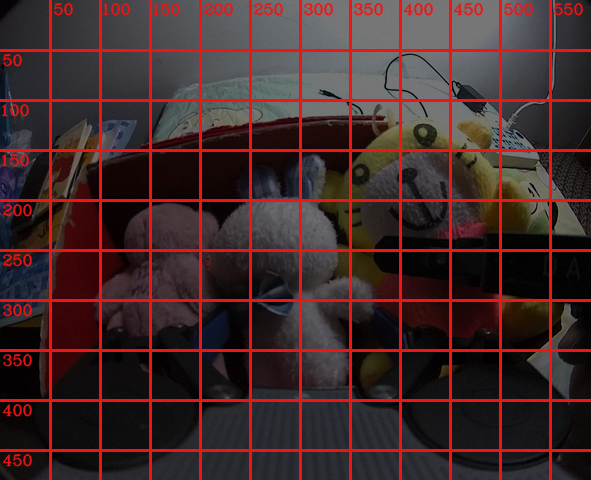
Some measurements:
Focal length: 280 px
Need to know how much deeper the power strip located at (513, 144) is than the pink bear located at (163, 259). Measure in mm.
I'd say 226 mm.
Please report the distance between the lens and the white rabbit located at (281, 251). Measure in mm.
It's roughly 137 mm from the lens.
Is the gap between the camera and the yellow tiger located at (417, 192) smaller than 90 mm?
nope
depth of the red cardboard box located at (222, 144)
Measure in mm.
Depth: 174 mm.
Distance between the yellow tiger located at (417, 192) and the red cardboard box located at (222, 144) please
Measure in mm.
Close to 130 mm.
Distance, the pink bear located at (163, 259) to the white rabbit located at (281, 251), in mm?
Somewhere around 80 mm.
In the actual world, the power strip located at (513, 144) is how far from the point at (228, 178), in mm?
I'd say 510 mm.
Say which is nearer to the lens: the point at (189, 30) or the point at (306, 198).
The point at (306, 198).
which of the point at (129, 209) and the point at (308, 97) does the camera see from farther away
The point at (308, 97).
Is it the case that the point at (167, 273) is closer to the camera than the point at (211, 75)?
yep
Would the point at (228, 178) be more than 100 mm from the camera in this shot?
yep
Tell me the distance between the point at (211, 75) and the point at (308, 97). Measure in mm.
The distance is about 223 mm.
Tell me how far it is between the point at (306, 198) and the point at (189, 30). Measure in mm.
~481 mm
